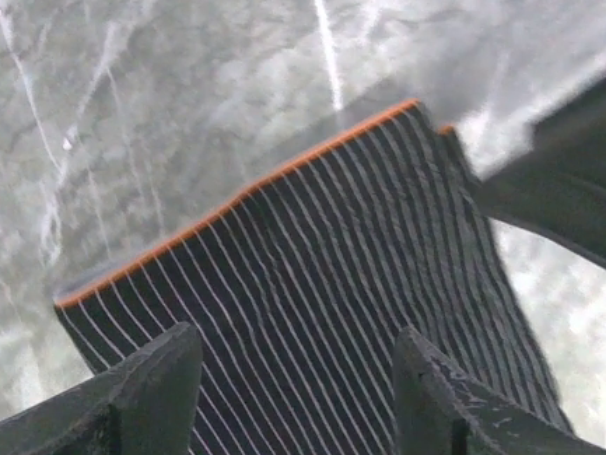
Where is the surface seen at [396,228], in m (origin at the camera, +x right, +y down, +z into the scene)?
(0.039, 0.001, 0.249)

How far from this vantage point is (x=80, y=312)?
0.20 m

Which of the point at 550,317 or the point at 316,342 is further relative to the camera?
the point at 550,317

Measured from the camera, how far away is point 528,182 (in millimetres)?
188

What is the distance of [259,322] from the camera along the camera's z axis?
0.23 metres

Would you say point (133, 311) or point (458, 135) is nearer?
point (133, 311)

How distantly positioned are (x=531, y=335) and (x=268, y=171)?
153 millimetres

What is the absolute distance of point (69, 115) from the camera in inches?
7.80

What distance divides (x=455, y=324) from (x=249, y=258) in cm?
10.1

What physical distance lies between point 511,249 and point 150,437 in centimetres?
21.0

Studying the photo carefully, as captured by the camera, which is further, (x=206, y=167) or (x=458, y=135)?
(x=458, y=135)

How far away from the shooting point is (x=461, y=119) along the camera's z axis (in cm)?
25.7

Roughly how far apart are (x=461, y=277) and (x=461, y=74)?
86mm

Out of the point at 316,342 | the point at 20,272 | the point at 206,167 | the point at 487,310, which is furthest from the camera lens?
the point at 487,310

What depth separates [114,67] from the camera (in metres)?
0.20

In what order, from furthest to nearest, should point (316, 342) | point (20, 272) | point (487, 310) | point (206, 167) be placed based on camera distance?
point (487, 310) > point (316, 342) > point (206, 167) > point (20, 272)

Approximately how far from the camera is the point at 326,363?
24.1 centimetres

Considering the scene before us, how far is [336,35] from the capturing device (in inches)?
9.12

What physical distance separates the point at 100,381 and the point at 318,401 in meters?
0.15

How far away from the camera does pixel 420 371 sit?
0.11 meters

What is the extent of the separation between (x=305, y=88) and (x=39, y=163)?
0.316 feet

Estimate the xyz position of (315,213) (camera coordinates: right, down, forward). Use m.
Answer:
(0.005, -0.005, 0.234)

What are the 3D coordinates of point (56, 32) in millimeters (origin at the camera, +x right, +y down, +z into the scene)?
(-77, -61, 195)
